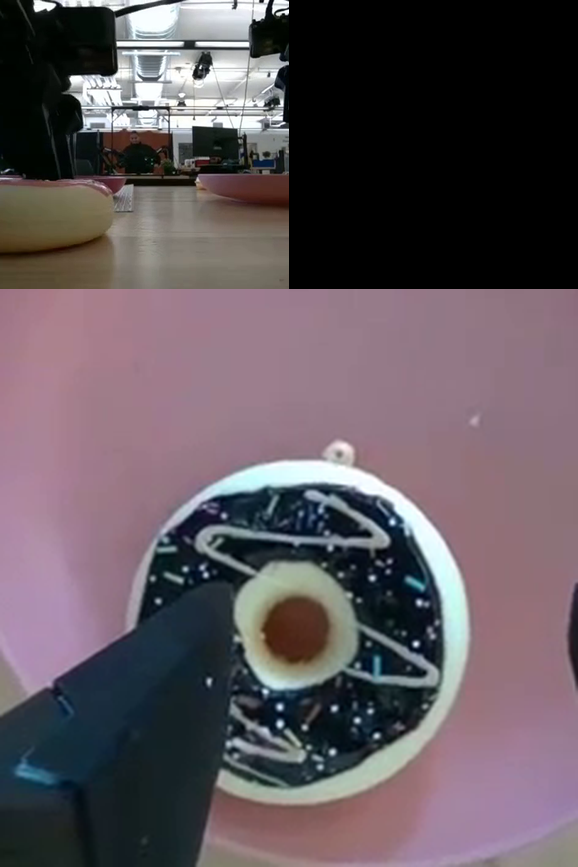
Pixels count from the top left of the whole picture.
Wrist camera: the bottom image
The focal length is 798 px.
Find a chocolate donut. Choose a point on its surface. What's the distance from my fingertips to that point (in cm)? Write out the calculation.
Where the fingertips would meet: pixel (419, 631), depth ≈ 10.9 cm
Chocolate donut: pixel (302, 643), depth ≈ 19.5 cm
Forward = object depth - fingertip depth = 19.5 - 10.9 = 8.6 cm
Right of the fingertips ≈ -2.0 cm
Down from the fingertips ≈ 1.7 cm
Straight-line distance = √(forward² + right² + down²) = √(8.6² + (-2.0)² + 1.7²) = 9.0 cm
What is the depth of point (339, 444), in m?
0.211
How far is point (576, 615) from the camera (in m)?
0.105
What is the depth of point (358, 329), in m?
0.211
